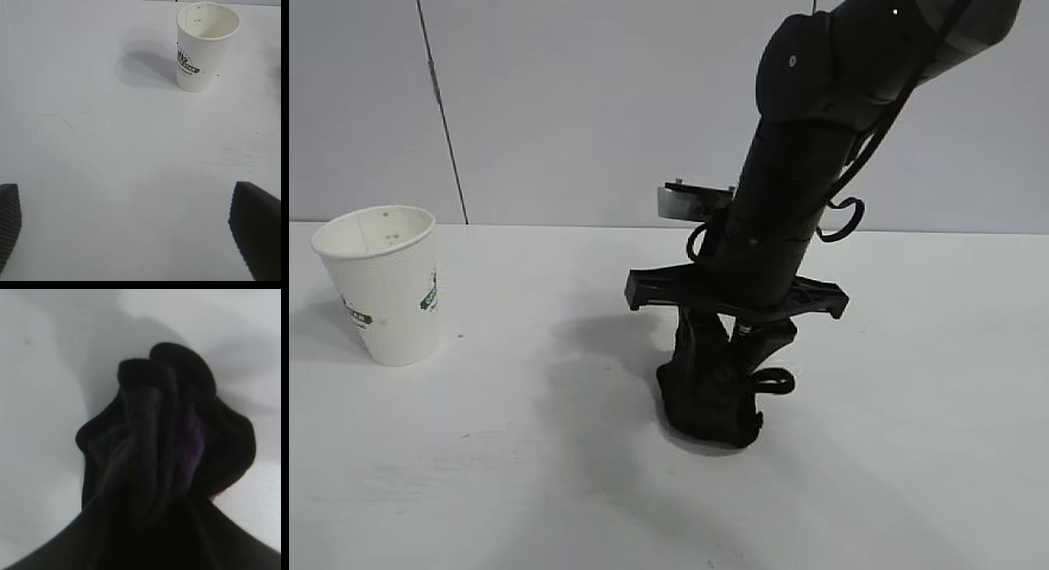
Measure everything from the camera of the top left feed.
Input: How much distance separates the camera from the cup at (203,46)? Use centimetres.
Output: Maybe 39 centimetres.
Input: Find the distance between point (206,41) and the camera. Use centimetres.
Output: 38 centimetres from the camera.
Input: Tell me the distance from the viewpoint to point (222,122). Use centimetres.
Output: Point (222,122) sits about 45 centimetres away.
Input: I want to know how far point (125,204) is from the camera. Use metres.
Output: It's 0.37 metres away.
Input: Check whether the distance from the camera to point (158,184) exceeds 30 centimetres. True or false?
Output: True.
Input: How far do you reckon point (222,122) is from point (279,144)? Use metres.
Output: Straight line: 0.08 metres.
